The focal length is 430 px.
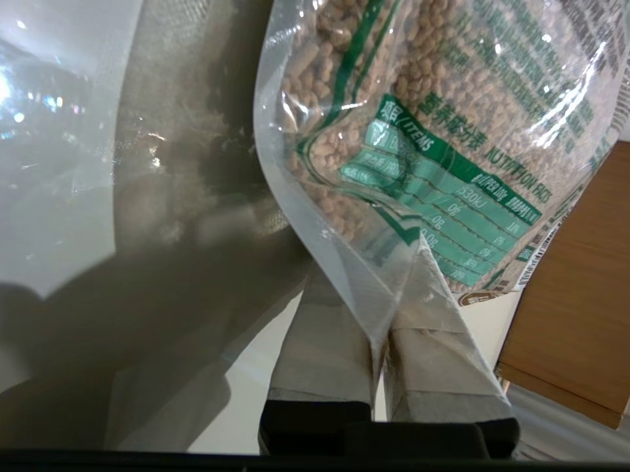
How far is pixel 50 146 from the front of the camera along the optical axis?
7.67 inches

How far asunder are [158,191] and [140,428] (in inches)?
6.76

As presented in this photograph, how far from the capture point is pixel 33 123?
186 millimetres

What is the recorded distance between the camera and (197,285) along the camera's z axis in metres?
0.287

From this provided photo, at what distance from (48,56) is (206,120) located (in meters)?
0.084

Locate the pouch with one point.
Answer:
[431,130]

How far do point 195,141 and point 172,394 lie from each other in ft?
0.594

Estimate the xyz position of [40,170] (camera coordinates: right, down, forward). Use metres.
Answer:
(-0.124, -0.030, 0.196)

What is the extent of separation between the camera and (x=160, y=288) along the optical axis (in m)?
0.267

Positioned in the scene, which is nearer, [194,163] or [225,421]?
[194,163]

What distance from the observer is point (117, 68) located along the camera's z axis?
203 millimetres

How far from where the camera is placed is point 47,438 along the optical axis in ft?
0.814

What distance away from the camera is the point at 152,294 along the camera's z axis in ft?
0.870

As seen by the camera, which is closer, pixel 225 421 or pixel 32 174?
pixel 32 174

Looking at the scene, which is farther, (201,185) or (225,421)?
(225,421)

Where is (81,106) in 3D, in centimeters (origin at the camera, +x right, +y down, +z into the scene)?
(-10.7, -5.9, 19.8)

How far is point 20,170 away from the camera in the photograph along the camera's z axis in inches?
7.45

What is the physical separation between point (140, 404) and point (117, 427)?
0.019 m
